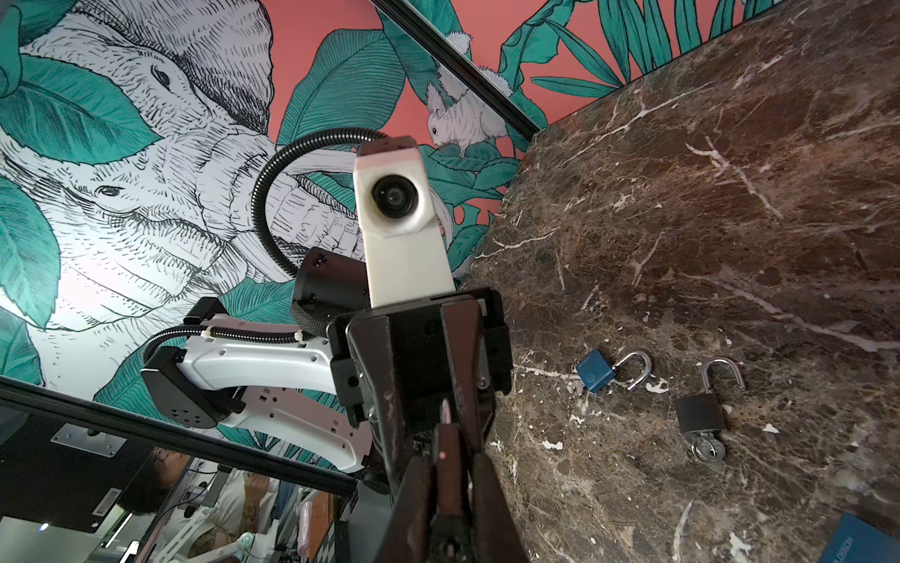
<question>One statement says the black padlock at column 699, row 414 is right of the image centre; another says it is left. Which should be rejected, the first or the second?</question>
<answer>The second.</answer>
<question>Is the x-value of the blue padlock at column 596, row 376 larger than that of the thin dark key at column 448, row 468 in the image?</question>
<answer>Yes.</answer>
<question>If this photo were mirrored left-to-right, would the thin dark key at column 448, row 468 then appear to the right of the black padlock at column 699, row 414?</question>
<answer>Yes.</answer>
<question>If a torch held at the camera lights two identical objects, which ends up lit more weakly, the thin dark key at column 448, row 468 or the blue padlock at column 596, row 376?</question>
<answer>The blue padlock.</answer>
